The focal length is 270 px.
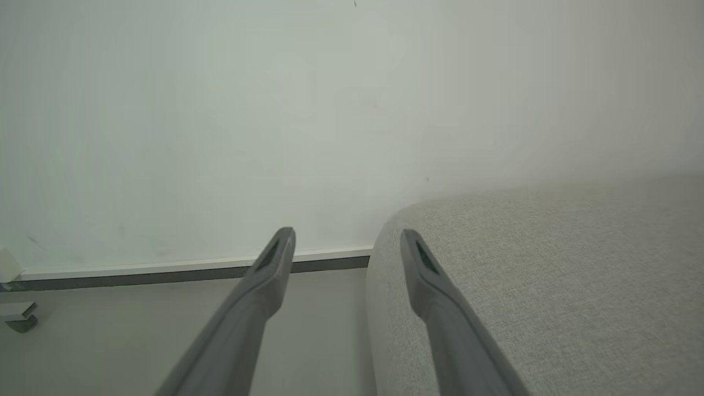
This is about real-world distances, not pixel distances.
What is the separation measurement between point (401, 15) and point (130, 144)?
0.573m

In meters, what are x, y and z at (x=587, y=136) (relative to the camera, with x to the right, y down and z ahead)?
(0.516, -0.182, 0.569)

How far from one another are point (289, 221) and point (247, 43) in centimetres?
36.9

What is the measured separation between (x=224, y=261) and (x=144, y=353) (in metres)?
0.253

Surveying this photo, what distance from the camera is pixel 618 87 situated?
1.686 ft

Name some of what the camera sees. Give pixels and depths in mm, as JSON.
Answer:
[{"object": "seat", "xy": [549, 264], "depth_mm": 234}]

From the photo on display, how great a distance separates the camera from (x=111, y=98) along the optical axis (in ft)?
1.599

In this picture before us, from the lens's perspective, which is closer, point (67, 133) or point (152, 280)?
point (67, 133)

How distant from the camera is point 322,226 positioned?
0.669 m

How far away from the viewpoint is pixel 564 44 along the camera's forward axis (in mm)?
473

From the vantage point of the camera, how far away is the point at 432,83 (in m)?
0.504

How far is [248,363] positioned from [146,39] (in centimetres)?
60.2

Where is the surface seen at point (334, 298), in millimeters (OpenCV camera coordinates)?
(-41, 196, 664)

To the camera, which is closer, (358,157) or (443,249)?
(443,249)

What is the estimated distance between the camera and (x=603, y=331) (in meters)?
0.177

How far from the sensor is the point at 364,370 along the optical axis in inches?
20.24

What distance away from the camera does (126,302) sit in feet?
2.255

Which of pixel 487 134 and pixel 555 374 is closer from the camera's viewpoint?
pixel 555 374
